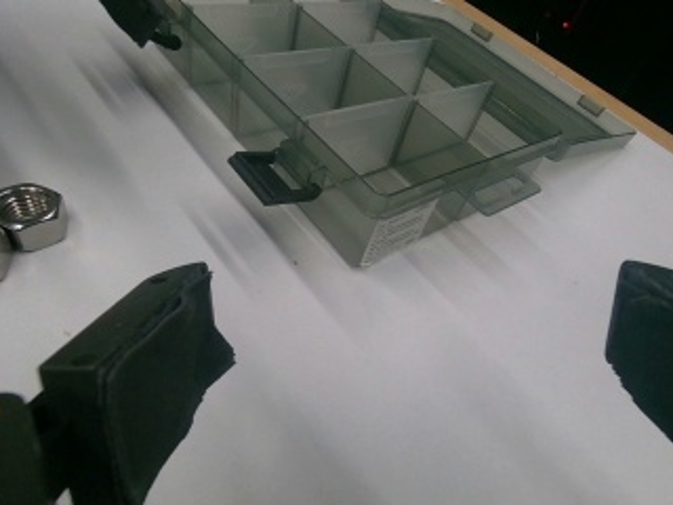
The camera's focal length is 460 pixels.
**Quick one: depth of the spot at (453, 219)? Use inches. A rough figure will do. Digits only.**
9

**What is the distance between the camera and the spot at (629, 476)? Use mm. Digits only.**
152

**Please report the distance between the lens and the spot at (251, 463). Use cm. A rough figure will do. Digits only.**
13

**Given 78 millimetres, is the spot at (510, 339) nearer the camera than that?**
nope

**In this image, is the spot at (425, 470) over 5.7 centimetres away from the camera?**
yep

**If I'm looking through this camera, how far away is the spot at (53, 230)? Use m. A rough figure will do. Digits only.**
0.16

